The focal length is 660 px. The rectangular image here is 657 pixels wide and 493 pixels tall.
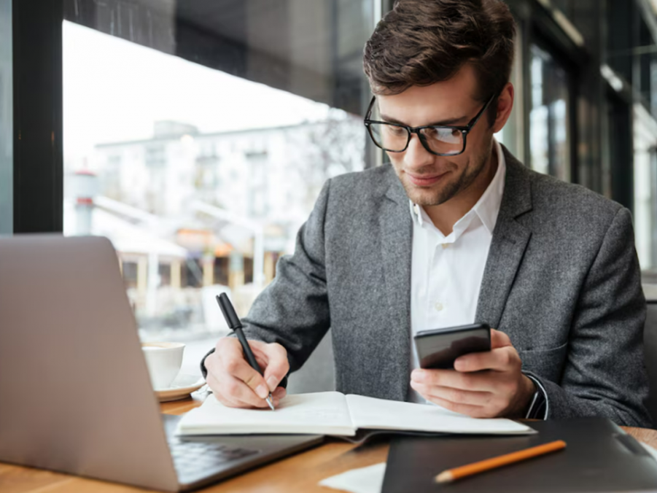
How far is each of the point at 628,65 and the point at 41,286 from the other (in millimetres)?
6654

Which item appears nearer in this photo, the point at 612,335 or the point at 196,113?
the point at 612,335

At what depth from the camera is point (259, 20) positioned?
1.97 m

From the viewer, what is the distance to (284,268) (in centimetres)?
144

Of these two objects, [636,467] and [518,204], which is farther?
[518,204]

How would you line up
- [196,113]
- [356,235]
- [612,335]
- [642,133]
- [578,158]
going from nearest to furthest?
1. [612,335]
2. [356,235]
3. [196,113]
4. [578,158]
5. [642,133]

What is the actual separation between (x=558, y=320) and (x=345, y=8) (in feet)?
5.17

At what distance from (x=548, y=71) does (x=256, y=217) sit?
3168 mm

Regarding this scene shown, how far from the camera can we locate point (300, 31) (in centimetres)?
216

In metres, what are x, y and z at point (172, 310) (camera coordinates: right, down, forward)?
(-0.40, 0.16, 1.68)

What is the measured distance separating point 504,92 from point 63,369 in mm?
1005

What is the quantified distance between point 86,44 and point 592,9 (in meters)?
4.67

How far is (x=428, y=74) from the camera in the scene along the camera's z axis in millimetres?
1146

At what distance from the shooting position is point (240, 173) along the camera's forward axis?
1.90m

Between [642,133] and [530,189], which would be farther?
[642,133]

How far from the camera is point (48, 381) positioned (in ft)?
2.04

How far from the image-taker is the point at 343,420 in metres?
0.79

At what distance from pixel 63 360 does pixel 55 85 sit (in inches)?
32.0

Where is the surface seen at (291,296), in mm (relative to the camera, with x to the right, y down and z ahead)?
(-77, 103, 1370)

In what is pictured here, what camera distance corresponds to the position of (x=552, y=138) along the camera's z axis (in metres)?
4.45

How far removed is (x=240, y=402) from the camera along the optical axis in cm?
87

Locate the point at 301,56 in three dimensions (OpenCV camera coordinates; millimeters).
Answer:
(-88, -618, 2152)

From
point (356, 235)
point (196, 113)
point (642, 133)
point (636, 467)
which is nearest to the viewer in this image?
point (636, 467)
